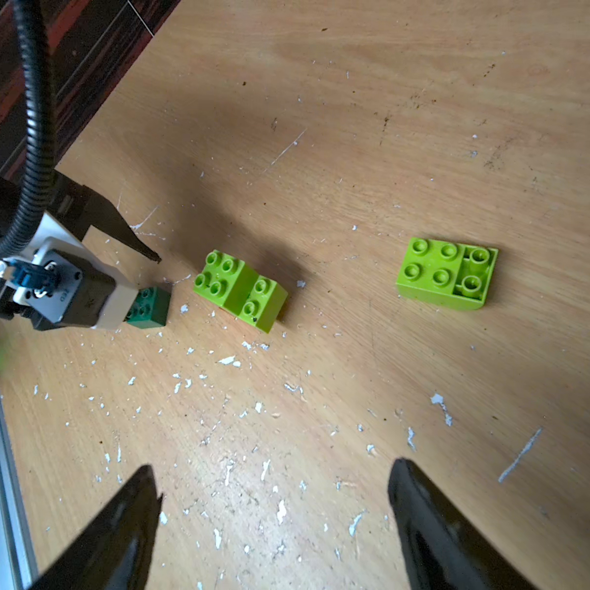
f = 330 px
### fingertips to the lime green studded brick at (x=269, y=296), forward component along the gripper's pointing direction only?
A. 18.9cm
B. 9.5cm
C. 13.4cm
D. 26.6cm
C. 13.4cm

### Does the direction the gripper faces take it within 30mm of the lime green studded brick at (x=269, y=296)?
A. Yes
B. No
A. Yes

